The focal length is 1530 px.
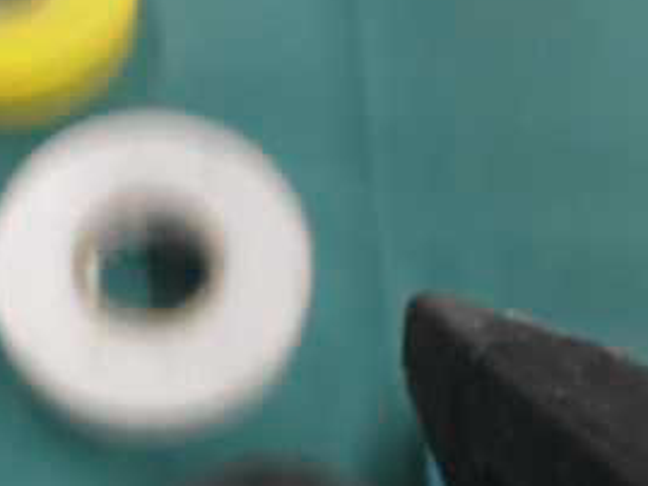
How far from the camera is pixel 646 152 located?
16.22 inches

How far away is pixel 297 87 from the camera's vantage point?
0.408m

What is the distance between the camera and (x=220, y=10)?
41.5 centimetres

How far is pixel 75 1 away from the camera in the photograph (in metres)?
0.390

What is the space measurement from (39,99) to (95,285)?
5.4cm

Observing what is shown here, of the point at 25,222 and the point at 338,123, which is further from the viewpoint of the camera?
the point at 338,123

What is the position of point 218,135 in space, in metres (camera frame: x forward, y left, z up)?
(0.399, 0.027, 0.028)

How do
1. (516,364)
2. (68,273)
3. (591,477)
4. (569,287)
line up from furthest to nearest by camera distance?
1. (569,287)
2. (68,273)
3. (516,364)
4. (591,477)

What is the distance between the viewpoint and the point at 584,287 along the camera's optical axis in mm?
393

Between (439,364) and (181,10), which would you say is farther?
(181,10)

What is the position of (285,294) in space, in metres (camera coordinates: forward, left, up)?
(0.362, 0.009, -0.012)

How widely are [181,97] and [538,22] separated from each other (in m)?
0.100

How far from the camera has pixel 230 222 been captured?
0.368 meters

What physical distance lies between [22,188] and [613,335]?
149mm

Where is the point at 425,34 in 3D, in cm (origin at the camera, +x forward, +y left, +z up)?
(42.0, -2.7, 5.6)

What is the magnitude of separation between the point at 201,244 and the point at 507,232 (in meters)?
0.080

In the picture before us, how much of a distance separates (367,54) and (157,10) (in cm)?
5.7

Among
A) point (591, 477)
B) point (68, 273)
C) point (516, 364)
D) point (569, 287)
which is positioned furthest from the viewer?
point (569, 287)

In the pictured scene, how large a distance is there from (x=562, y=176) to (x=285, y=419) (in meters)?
0.099

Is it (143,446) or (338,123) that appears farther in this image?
(338,123)

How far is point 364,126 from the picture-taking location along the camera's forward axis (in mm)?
405

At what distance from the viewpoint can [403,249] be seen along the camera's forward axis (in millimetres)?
392

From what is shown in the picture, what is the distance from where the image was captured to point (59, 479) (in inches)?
14.00
